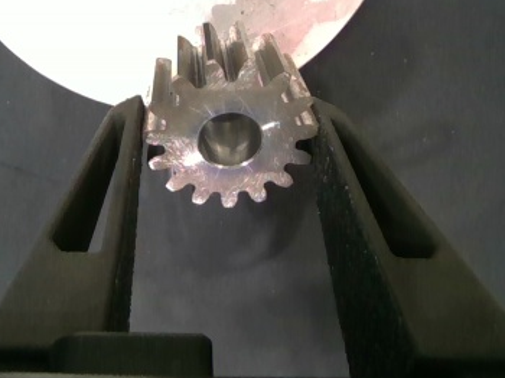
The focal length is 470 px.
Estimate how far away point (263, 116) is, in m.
0.106
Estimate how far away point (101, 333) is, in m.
0.061
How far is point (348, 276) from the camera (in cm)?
9.0
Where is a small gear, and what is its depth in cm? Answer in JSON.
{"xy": [231, 120], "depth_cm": 11.6}
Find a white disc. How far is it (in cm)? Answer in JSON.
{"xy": [90, 19], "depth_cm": 14.9}
